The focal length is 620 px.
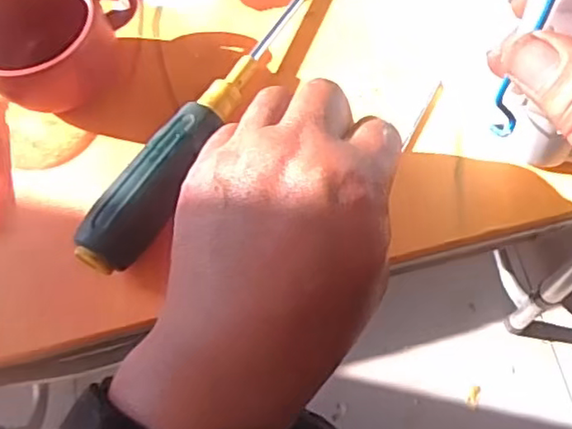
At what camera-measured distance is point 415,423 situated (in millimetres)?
768

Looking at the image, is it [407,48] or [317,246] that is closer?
[317,246]

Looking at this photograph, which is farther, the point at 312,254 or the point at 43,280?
the point at 43,280

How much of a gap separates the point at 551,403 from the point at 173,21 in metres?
0.652

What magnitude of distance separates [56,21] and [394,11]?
0.623 feet

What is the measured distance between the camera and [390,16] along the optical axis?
1.160ft

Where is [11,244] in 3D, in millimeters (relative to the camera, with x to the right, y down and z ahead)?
(-133, 13, 335)

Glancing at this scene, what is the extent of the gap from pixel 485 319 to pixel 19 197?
626 millimetres

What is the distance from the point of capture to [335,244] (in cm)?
22.6

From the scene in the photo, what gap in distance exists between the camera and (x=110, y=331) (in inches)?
12.06

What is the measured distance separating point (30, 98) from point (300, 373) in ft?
0.683

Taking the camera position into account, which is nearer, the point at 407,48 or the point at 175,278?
the point at 175,278

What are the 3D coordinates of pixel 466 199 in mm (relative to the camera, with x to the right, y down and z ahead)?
(92, -8, 302)

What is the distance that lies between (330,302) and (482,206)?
11.4 cm

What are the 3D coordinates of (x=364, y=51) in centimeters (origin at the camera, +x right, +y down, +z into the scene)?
(4.6, -9.4, 34.8)

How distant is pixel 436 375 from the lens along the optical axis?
2.558 ft

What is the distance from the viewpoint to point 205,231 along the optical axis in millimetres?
239

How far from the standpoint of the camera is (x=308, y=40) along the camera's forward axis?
353mm

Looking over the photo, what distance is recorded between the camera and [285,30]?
0.354 m

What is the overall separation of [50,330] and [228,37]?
6.97 inches

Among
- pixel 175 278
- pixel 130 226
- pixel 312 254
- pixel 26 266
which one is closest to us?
pixel 312 254

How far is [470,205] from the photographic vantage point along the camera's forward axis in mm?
301

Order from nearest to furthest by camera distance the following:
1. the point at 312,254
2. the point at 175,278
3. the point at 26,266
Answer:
the point at 312,254 → the point at 175,278 → the point at 26,266
